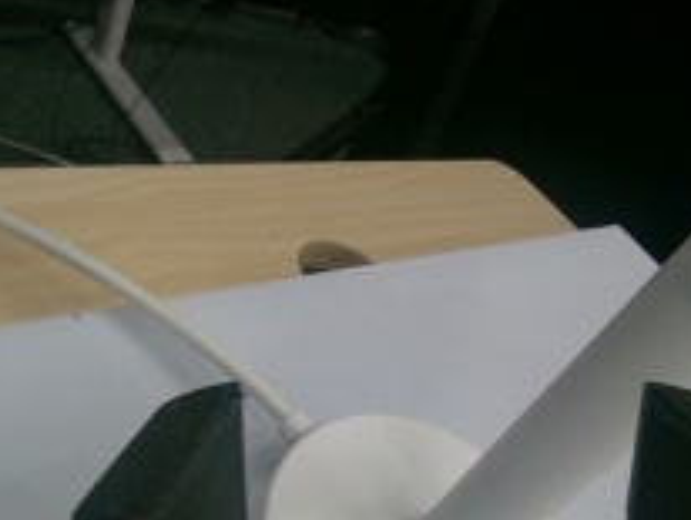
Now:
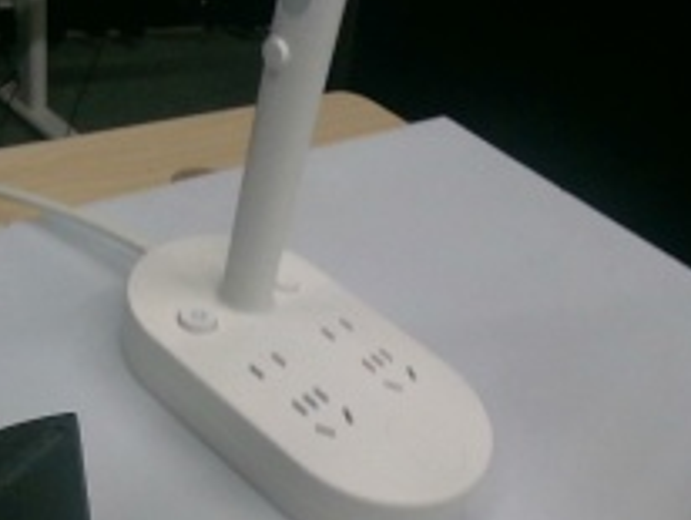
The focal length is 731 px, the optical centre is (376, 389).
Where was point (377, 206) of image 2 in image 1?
[559, 354]
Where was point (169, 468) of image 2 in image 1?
out of view
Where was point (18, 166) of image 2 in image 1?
[103, 198]
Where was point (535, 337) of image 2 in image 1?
out of view
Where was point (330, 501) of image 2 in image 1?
out of view
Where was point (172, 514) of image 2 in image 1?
out of view
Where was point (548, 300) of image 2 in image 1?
out of view
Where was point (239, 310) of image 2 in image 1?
out of view
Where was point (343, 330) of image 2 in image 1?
out of view
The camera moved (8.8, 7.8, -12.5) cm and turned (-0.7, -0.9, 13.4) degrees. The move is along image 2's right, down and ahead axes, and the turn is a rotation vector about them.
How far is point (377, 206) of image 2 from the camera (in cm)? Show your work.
Same point in image 1: (559, 354)
Lens distortion: small
Corrected for the turn = (559, 354) rotated by (0.7, 0.9, -13.4) degrees = (557, 302)
Disparity in x = 557 - 377 = 180 px
Pixels from centre = 557 - 376 = 181 px
Depth = (focal length * move right - pixels from centre * move ahead) / disparity = (731 * 8.8 - 181 * (-12.5)) / 180 = (6432.8 - (-2262.5)) / 180 = 8695.3 / 180 = 48.3 cm
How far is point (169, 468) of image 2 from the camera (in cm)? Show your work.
Same point in image 1: out of view, so can't triangulate
Depth by eye: about 28.3 cm
